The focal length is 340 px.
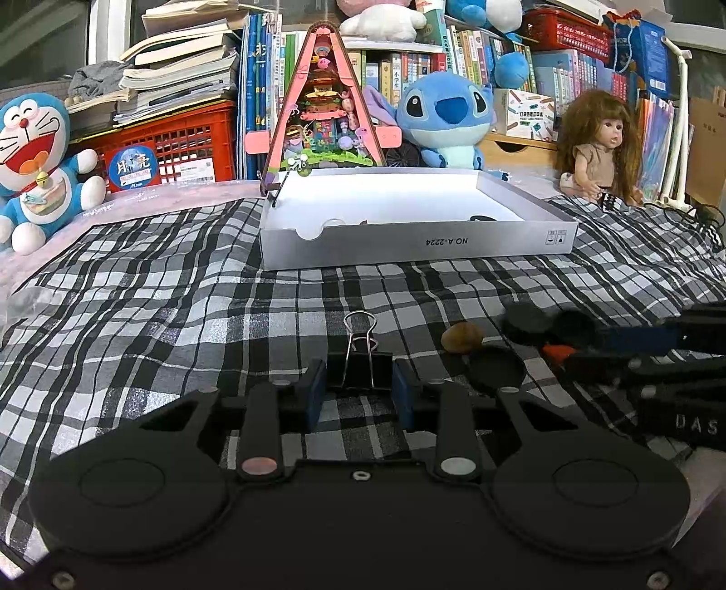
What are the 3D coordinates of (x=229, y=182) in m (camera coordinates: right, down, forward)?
(-0.208, -0.164, 0.493)

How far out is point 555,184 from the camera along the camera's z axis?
556 millimetres

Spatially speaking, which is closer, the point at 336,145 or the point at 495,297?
the point at 495,297

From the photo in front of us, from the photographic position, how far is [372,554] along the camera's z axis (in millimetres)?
38

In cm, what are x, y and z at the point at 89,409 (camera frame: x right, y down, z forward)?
(-14.3, 6.5, 12.7)

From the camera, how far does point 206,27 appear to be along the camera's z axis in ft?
1.204

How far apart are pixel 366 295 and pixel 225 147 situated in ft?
1.318

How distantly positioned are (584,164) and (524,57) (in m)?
0.239

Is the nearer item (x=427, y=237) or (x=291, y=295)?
(x=291, y=295)

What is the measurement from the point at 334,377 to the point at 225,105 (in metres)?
0.468

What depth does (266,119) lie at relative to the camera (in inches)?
19.29

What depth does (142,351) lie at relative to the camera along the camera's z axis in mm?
162

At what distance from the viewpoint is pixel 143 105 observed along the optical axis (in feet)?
1.336

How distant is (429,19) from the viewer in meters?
0.487

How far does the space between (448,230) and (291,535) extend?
0.825ft

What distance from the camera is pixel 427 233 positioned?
0.861 ft

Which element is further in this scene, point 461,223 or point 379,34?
point 379,34

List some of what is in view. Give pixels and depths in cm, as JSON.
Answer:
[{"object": "black binder clip", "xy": [359, 368], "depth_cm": 15.9}, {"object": "checked cloth", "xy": [181, 281], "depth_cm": 24.7}]
